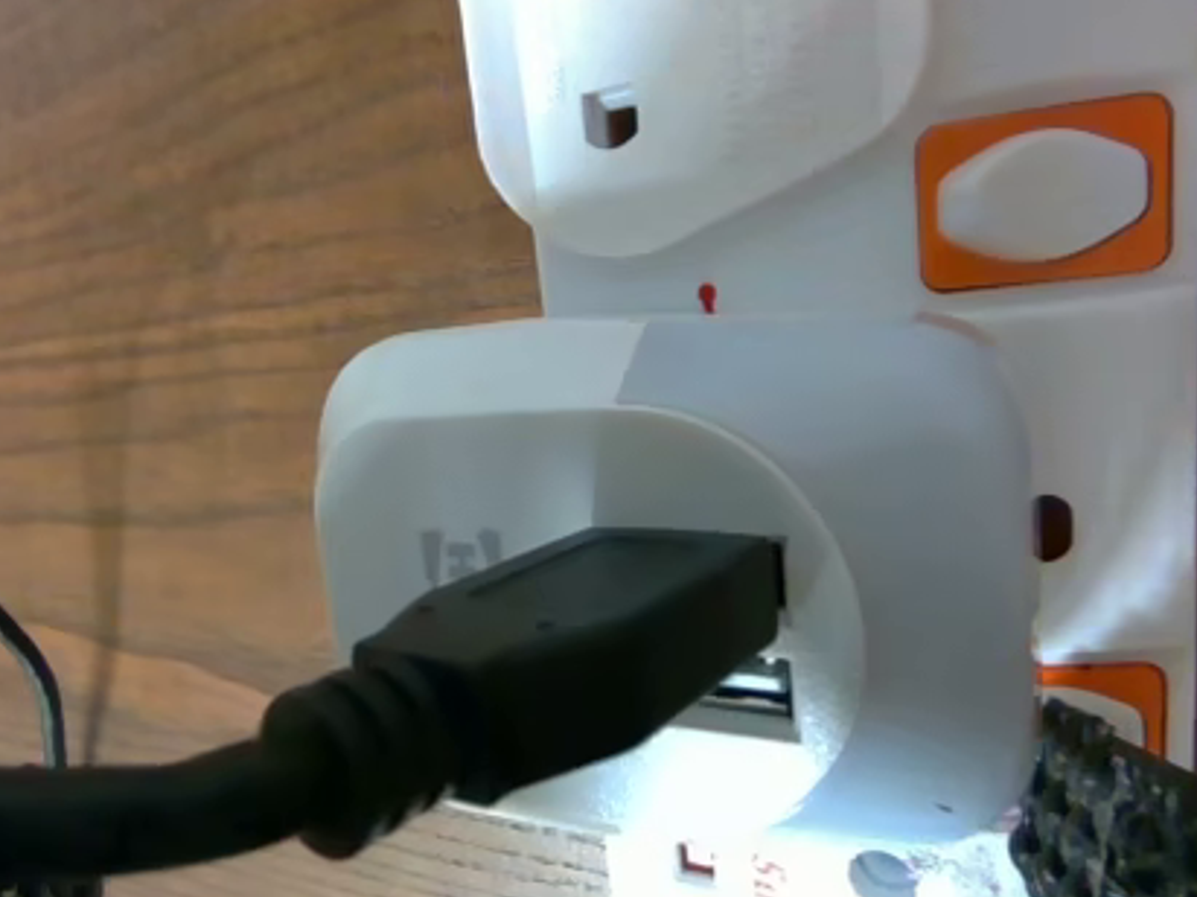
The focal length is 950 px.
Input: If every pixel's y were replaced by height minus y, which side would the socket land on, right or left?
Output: Right
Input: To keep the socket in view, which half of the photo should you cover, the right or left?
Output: Left
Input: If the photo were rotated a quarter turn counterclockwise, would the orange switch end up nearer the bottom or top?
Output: Top
